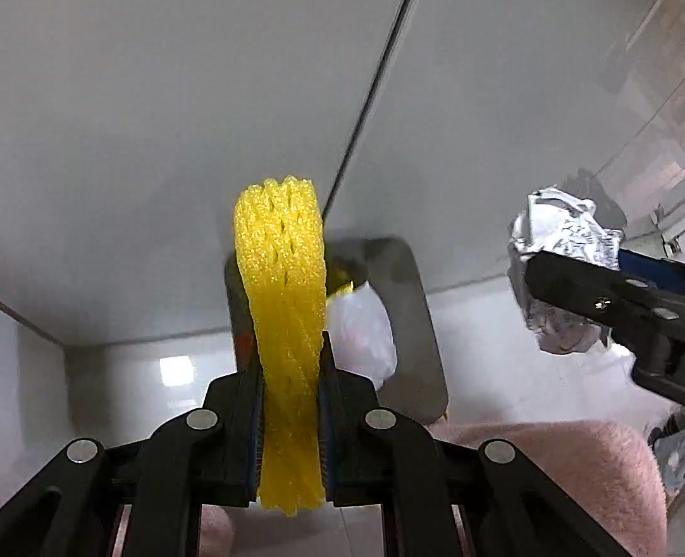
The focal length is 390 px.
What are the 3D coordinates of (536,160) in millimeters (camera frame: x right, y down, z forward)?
(198, -113, 345)

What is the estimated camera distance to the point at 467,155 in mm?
306

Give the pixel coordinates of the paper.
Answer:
(566, 228)

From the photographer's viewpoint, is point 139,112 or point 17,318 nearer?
point 139,112

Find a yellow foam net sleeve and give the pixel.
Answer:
(286, 295)

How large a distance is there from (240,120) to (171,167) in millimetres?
58

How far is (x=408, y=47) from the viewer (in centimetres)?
18.6

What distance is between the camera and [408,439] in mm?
76

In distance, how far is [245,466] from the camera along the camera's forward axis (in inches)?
2.73

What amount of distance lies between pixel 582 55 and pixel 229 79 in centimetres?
24.8

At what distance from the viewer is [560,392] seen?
777 millimetres

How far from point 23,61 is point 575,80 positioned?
1.179 ft

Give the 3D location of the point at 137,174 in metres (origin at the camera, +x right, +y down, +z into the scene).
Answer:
(-0.132, -0.067, 0.221)

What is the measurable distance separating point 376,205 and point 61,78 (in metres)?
0.27

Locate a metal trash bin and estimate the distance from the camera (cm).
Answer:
[409, 321], 40.8 cm

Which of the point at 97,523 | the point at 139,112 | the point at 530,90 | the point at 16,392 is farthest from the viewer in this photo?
the point at 16,392

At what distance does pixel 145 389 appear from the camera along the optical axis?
1.865ft

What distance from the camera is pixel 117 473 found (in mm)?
63

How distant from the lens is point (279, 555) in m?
0.55

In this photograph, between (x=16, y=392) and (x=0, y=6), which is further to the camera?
(x=16, y=392)
